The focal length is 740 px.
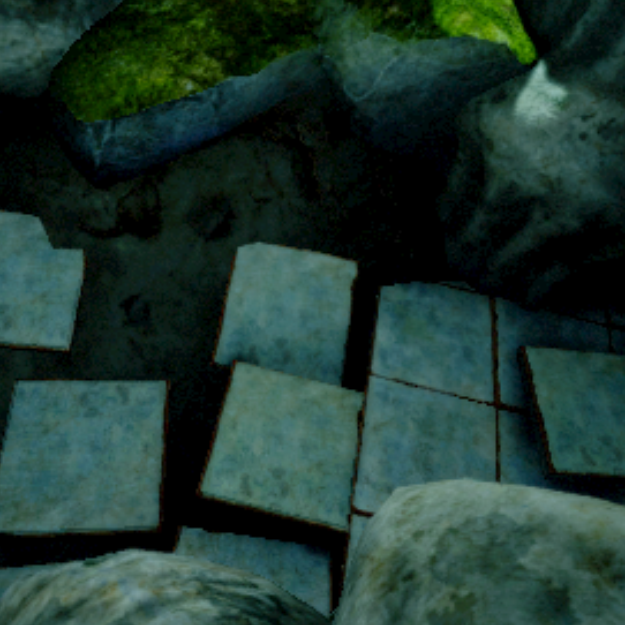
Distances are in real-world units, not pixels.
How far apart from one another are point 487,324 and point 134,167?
8.12 ft

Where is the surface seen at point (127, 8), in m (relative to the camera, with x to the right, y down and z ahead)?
(-1.13, -1.87, 4.24)

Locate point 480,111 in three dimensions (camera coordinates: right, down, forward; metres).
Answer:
(1.03, -1.23, 4.31)

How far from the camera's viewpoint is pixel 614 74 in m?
4.00

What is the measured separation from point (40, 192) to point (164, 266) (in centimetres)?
88

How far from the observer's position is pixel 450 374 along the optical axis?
4706 mm

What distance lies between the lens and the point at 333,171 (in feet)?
15.4

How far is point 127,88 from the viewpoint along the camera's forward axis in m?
3.88

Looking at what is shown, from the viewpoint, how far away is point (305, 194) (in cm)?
467

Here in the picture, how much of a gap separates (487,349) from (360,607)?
3.81 m

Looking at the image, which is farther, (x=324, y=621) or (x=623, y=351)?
(x=623, y=351)

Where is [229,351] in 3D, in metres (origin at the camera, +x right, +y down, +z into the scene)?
(-0.49, 0.18, 4.53)

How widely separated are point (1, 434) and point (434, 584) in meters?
3.66

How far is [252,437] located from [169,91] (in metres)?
1.93

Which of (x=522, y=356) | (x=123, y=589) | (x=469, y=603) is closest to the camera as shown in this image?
(x=469, y=603)

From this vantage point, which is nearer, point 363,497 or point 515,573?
point 515,573

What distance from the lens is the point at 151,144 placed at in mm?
4129

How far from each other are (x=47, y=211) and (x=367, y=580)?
12.4ft

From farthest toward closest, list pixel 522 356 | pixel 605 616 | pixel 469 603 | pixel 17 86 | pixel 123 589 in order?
pixel 522 356
pixel 17 86
pixel 123 589
pixel 469 603
pixel 605 616

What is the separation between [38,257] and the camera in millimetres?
4442

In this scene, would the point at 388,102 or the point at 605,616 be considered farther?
the point at 388,102

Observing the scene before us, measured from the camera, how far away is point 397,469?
429 centimetres

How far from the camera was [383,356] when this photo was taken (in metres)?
4.69
